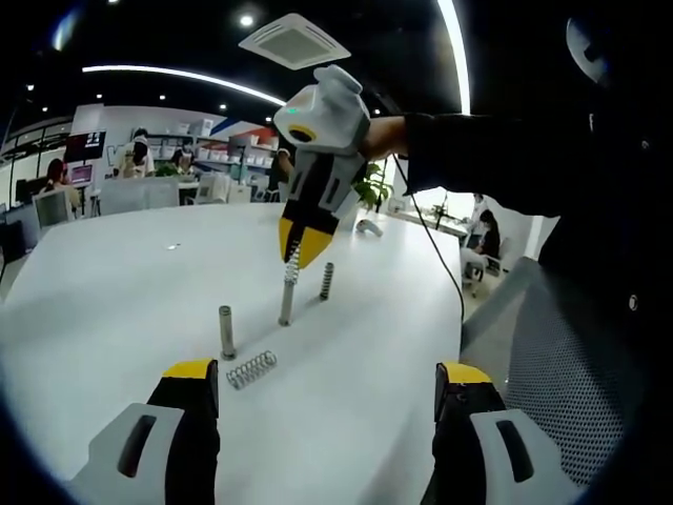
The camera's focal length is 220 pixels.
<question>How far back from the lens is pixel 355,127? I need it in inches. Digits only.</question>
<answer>6.9</answer>
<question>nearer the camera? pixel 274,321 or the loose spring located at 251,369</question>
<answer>loose spring located at 251,369</answer>
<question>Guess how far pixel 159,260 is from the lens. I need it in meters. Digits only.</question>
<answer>0.353</answer>
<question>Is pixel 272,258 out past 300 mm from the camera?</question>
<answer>Yes</answer>
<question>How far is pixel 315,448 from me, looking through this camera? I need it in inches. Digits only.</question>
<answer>4.9</answer>
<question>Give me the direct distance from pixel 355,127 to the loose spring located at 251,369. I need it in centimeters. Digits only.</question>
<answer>24.8</answer>
